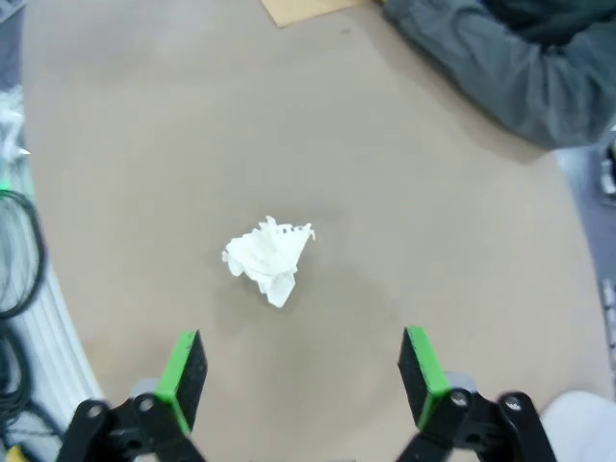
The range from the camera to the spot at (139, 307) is 31.5 centimeters.
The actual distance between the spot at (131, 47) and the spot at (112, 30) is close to 5.2 centimeters.
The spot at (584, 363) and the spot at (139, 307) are 53.8 centimeters apart.
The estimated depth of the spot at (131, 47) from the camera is 33.5 centimeters.
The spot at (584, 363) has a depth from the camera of 33.3 centimeters.
